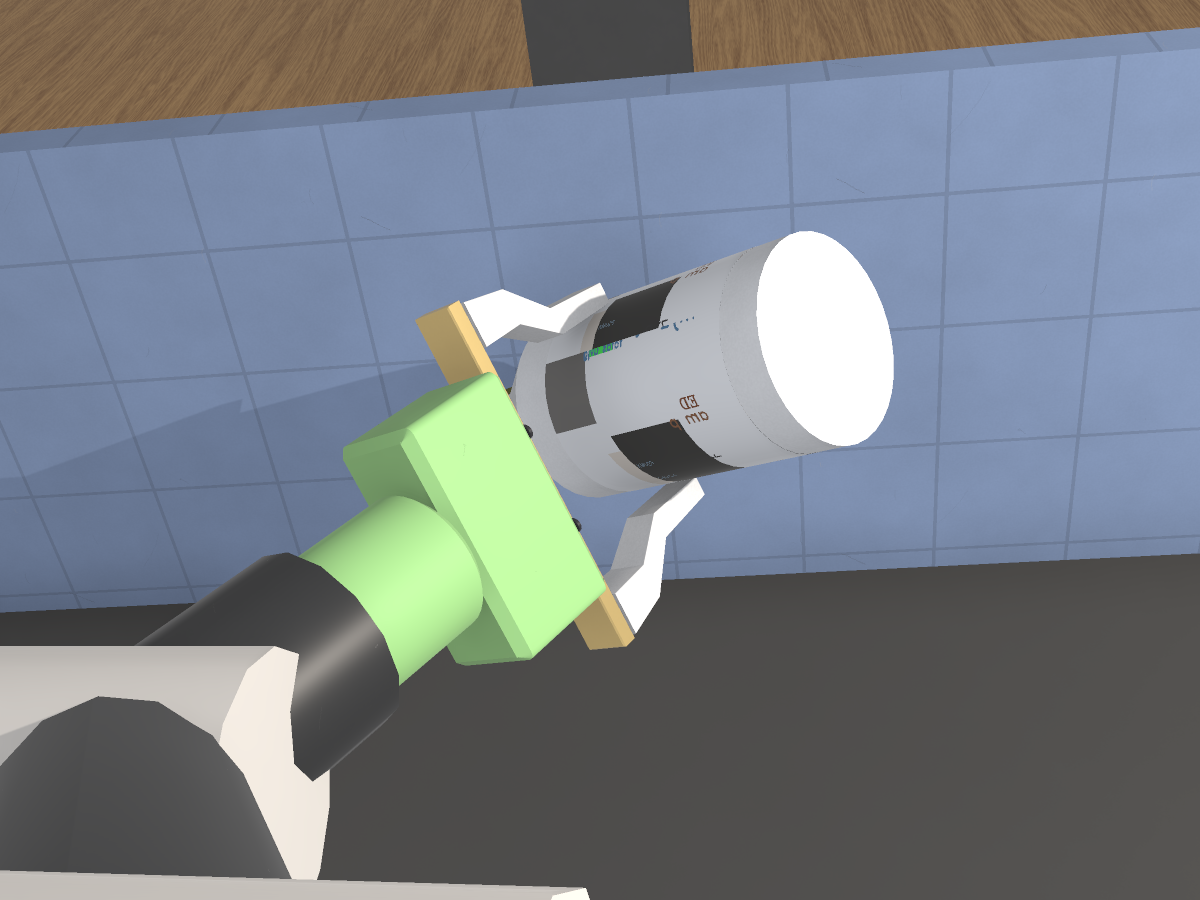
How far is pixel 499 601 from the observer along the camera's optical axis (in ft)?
1.342

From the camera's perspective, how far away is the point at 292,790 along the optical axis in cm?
34.4

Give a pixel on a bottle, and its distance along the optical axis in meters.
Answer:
(712,371), 0.426 meters

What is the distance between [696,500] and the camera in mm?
491

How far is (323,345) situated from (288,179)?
0.239 feet

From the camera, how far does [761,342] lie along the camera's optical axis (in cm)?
41.2

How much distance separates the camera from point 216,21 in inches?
150.75

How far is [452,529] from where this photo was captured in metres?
0.396

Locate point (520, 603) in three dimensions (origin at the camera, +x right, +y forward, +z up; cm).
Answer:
(-2.4, 41.3, -4.6)

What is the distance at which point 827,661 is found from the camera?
0.572 metres

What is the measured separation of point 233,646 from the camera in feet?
1.102

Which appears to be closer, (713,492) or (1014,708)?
(1014,708)

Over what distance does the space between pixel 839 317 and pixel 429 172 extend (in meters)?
0.170

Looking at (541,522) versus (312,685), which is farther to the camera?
(541,522)

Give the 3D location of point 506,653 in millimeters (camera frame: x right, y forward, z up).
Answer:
(-28, 415, -61)

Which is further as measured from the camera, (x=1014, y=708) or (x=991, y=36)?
(x=991, y=36)

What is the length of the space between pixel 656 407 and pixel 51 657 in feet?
0.650

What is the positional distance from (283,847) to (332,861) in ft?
0.621
